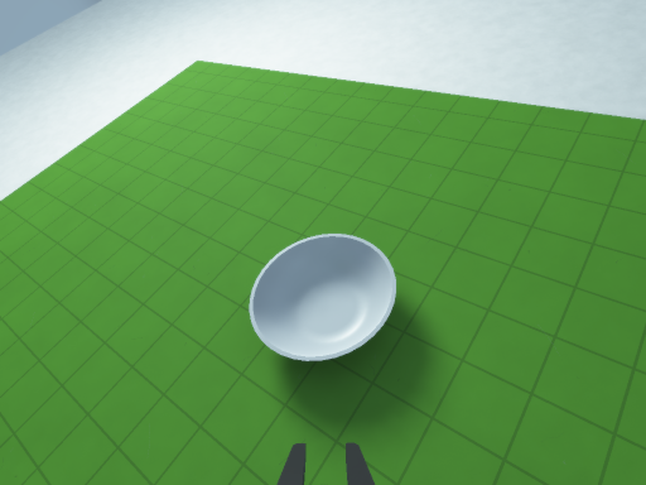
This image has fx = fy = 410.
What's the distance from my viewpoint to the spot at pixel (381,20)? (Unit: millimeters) About 2243 millimeters
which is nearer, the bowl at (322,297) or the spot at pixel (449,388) The spot at pixel (449,388)
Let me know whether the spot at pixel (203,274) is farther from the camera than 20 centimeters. Yes
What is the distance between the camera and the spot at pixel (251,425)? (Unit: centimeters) About 28.4 centimeters
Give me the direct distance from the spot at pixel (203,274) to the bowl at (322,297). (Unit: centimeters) About 12.4 centimeters
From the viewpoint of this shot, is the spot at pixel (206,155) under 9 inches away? No
